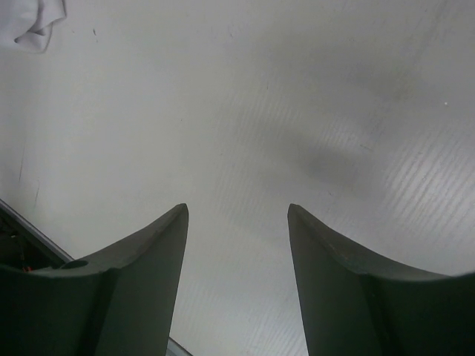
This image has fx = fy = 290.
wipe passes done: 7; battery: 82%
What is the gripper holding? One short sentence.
The gripper isn't holding anything.
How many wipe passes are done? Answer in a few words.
7 passes
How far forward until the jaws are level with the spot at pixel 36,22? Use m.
0.275
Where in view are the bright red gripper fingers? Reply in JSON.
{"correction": "the gripper fingers are black, not red", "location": "bottom of the view"}
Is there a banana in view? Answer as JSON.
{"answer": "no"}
